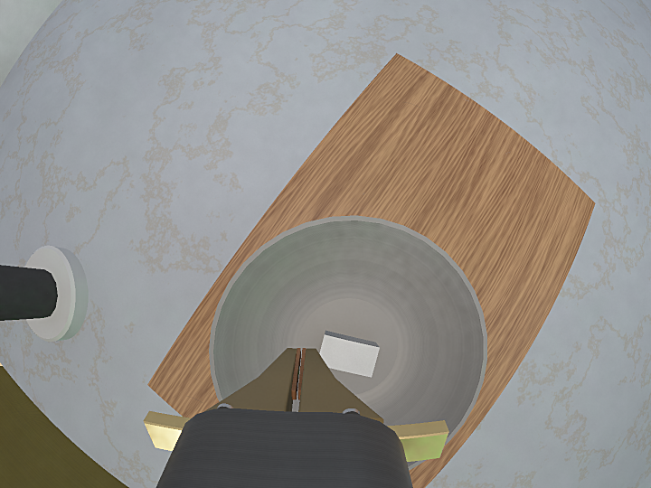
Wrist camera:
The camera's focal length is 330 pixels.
Looking through the camera, the block at x=349, y=353 is about 0.20 m away.
The range from the camera to the spot at pixel x=525, y=344 is 0.22 m.
From where the picture was taken, the bowl at x=360, y=301 is about 0.23 m away.
The spot at pixel x=410, y=309 has a depth from the camera of 0.22 m.
From the block at x=349, y=353 to the spot at pixel x=525, y=344 it is 0.15 m.
The camera's distance to the spot at pixel x=283, y=96 comes out to 0.25 m.
In this image, the depth of the spot at pixel x=340, y=277 is roughly 0.22 m.
